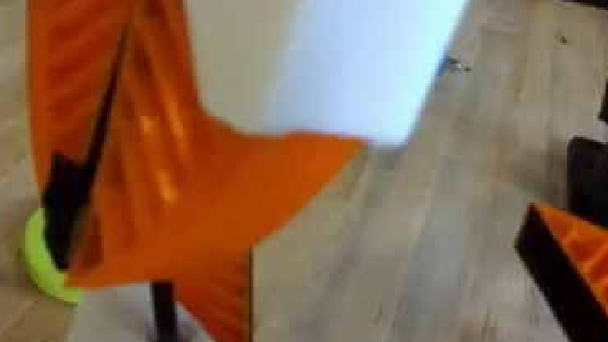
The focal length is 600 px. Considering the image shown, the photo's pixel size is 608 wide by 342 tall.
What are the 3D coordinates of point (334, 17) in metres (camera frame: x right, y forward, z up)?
(0.004, 0.080, 0.020)

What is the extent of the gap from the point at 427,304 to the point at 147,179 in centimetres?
30.1

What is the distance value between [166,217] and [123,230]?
0.034 ft

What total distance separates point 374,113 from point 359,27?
14 mm

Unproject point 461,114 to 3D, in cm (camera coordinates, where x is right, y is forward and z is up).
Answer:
(14.4, 57.5, 5.1)

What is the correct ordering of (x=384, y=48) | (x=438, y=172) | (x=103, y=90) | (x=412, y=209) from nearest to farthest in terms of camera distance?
(x=384, y=48) → (x=103, y=90) → (x=412, y=209) → (x=438, y=172)

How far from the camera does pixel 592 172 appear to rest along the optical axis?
1.530 ft

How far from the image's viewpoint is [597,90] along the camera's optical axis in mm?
658

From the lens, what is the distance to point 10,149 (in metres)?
0.434

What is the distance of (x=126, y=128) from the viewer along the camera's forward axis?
0.361ft

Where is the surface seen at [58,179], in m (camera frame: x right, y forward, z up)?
(-0.052, 0.123, -0.002)

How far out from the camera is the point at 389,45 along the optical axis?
86 millimetres

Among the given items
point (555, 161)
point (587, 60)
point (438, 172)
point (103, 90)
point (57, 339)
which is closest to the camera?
point (103, 90)

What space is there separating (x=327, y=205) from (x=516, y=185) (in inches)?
6.33

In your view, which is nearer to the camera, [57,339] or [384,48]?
[384,48]

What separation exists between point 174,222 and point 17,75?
0.483 metres

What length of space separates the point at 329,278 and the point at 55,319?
0.167 metres

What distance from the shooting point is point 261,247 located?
0.394m

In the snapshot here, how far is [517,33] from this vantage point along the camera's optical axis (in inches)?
29.68

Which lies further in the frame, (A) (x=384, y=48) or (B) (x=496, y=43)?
(B) (x=496, y=43)

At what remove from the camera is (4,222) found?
1.227ft

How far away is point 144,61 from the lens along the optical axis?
10.8 cm

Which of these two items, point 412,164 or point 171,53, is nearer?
point 171,53
